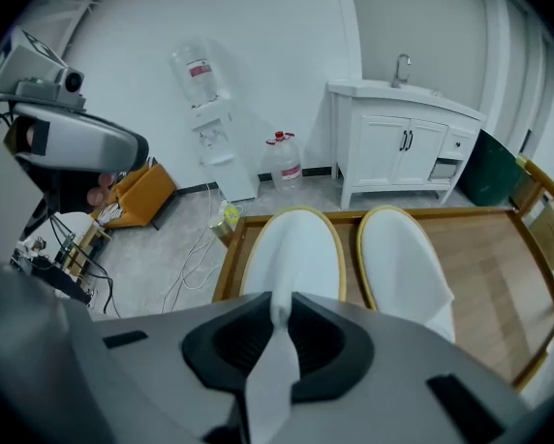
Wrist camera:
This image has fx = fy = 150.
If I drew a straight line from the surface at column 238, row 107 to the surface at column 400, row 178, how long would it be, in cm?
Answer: 129.0 cm.
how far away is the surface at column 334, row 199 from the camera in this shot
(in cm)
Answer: 113.1 cm.
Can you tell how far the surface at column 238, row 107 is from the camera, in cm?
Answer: 95.5 cm.
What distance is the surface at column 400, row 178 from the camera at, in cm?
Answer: 76.6 cm.
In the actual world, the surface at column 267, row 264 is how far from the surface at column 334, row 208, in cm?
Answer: 103.7 cm.
